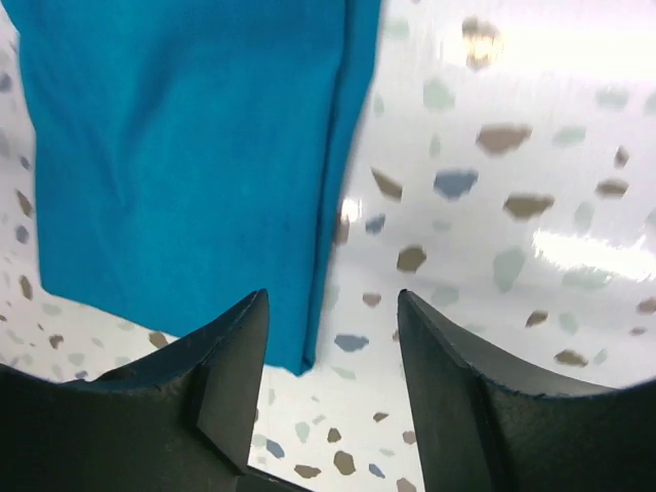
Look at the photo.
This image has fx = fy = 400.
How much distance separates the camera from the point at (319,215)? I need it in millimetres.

201 mm.

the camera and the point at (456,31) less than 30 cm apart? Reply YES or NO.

YES.

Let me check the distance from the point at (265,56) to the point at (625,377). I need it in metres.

0.221 m.

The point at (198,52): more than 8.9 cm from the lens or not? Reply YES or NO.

YES.

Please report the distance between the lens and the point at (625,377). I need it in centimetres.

18.1 cm.

